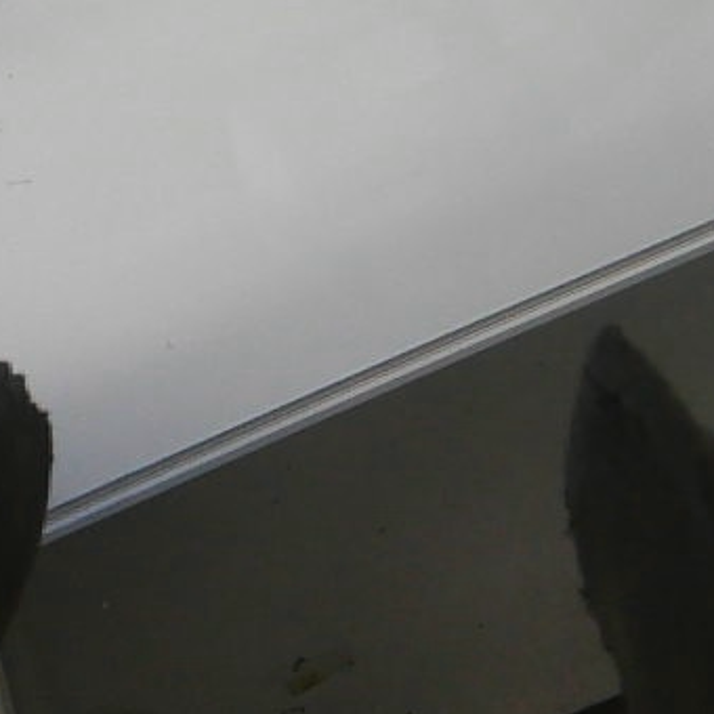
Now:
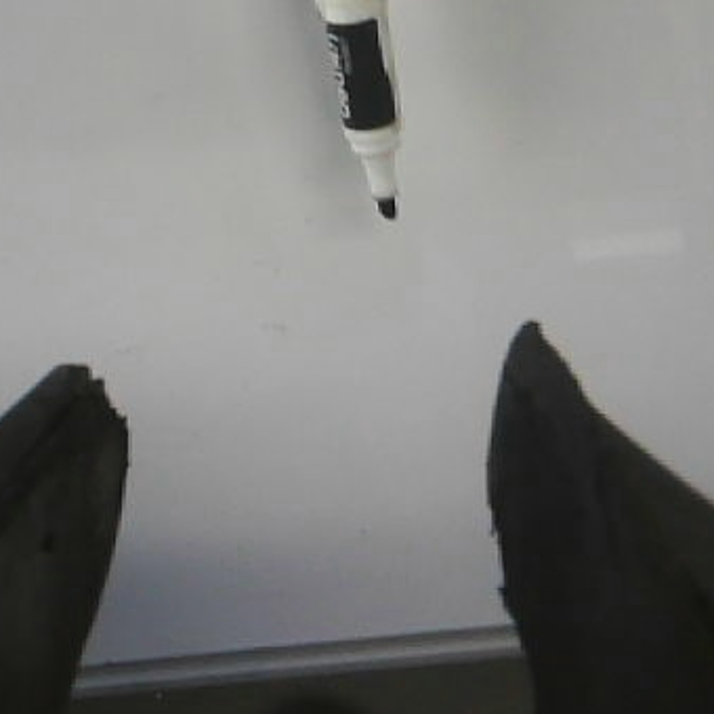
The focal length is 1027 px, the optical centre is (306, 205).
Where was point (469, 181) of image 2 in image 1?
[135, 12]
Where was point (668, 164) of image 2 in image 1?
out of view
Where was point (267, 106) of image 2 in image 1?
out of view
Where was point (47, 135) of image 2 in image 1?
out of view
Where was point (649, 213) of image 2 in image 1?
out of view
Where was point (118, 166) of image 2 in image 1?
out of view
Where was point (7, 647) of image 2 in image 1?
on the gripper
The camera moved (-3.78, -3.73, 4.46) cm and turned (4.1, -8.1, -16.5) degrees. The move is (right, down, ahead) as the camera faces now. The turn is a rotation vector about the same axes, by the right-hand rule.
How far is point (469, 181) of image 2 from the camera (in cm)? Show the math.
Same point in image 1: (135, 12)
Lens distortion: small
Without the rotation = (135, 12) rotated by (-4.1, 8.1, 16.5) degrees = (331, 69)
Parallax in x = 331 - 469 = -138 px
Pixels from centre = 331 - 306 = 25 px
Depth = (focal length × move right - pixels from centre × move ahead) / parallax = (1027 × (-3.78) - 25 × 4.46) / (-138) = (-3882.06 - 111.5) / (-138) = -3993.56 / (-138) = 28.9 cm
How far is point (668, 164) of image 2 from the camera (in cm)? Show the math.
Same point in image 1: out of view, so can't triangulate
Estimated depth ≈ 28.9 cm
